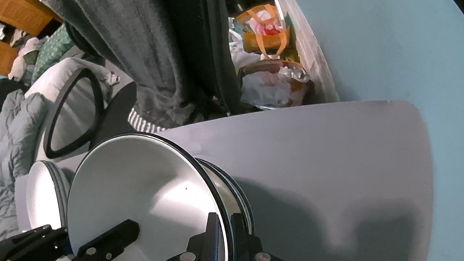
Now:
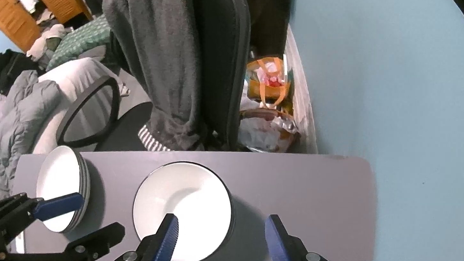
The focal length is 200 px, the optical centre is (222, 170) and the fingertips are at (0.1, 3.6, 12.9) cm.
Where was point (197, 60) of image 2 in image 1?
[160, 10]
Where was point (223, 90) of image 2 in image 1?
[202, 43]
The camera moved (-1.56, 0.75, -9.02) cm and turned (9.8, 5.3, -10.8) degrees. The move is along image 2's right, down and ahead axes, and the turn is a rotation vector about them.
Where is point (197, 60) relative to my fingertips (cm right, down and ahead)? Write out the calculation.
Same point in image 1: (160, 10)
Lens distortion: too large to triangulate
Depth ≈ 28.5 cm
Right of the camera ≈ -4.1 cm
Down from the camera ≈ -17.7 cm
Offset = (right, down, depth) - fingertips = (-4.1, -17.7, 28.5) - (0.1, 3.6, 12.9) = (-4.2, -21.3, 15.6) cm
Is that point where the fingertips would close? no
